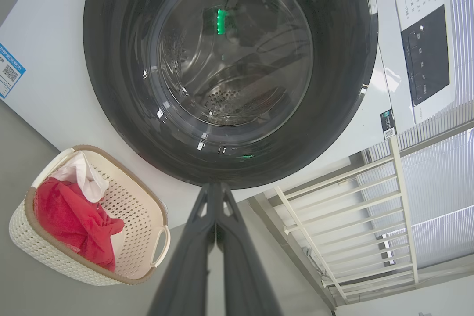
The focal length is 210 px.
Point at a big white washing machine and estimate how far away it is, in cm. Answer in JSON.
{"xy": [233, 91], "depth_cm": 44.6}
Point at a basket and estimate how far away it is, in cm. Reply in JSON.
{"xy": [131, 204], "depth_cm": 56.3}
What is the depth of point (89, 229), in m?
0.377
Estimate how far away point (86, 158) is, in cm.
43.7
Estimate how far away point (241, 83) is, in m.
0.435
